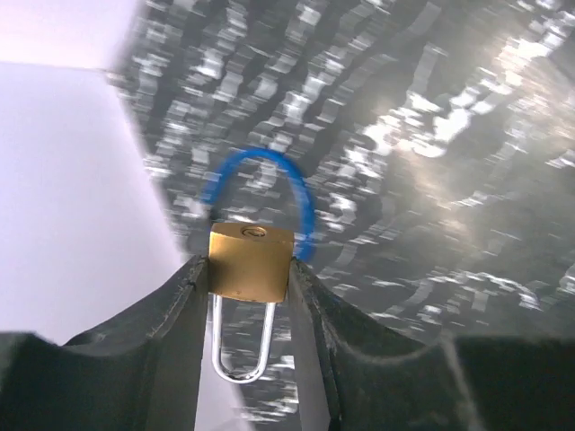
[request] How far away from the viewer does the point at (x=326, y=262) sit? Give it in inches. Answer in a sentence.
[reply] The depth of the point at (x=326, y=262) is 18.3 in.
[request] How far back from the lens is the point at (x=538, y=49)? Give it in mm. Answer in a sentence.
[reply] Seen from the camera, the point at (x=538, y=49) lies at a depth of 288 mm.
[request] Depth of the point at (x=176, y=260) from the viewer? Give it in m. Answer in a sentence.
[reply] The camera sees the point at (x=176, y=260) at a depth of 0.737 m.
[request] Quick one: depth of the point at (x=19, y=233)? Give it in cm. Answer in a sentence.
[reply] In camera coordinates, the point at (x=19, y=233) has a depth of 59.2 cm.
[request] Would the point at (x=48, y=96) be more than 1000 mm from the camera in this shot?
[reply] no
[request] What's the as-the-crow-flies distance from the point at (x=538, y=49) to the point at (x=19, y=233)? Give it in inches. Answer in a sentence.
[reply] The Euclidean distance from the point at (x=538, y=49) to the point at (x=19, y=233) measures 27.5 in.
